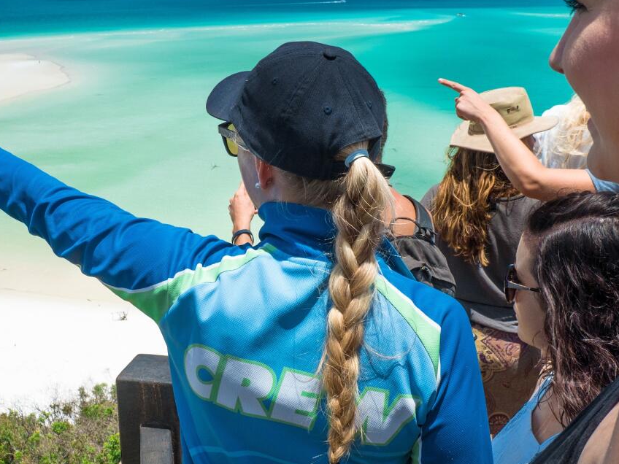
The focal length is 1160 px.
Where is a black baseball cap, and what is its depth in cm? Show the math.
Location: (304, 109)
Endpoints: (208, 100), (385, 114)
Size in the image = √((385 - 208)² + (114 - 100)²) = 178 px
Actual size ≈ 21.7 cm
Distance from the camera = focal length · actual size / size in the image = 1160 · 21.7 / 178 = 141.4 cm
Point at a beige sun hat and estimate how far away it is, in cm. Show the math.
Location: (512, 116)
Endpoints: (452, 137), (553, 117)
Size in the image = √((553 - 452)² + (137 - 117)²) = 103 px
Actual size ≈ 25.1 cm
Distance from the camera = focal length · actual size / size in the image = 1160 · 25.1 / 103 = 282.7 cm
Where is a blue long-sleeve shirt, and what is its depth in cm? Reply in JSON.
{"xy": [282, 431], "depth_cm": 137.2}
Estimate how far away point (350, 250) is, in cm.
134.5
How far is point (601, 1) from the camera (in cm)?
95.1
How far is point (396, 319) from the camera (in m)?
1.35
